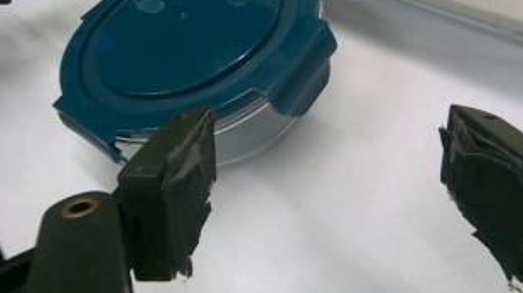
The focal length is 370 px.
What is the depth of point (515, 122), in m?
0.195
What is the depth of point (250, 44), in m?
0.174
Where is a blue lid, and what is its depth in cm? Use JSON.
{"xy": [208, 34], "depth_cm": 18.6}
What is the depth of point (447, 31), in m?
0.243
